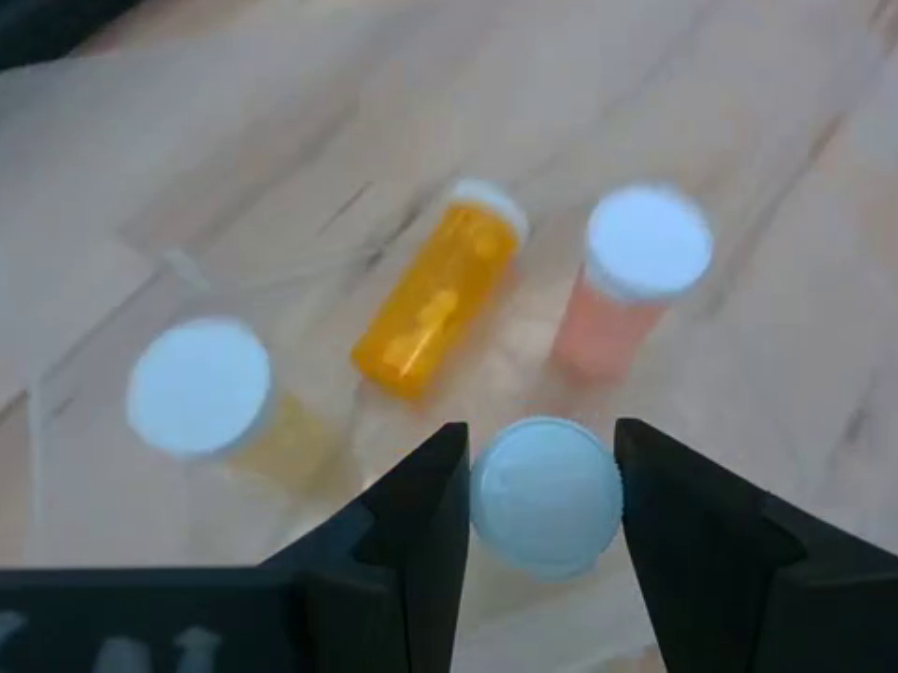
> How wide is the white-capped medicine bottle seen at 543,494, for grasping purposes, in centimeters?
I'd put it at 2.6 centimeters.
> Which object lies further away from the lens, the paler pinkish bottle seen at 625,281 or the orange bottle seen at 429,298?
Probably the orange bottle.
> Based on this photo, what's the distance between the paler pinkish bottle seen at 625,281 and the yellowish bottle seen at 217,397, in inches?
Best guess: 3.3 inches.
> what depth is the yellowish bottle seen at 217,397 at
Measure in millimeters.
Depth: 111 millimeters.
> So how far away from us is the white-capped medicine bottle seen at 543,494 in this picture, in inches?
I'd say 4.1 inches.
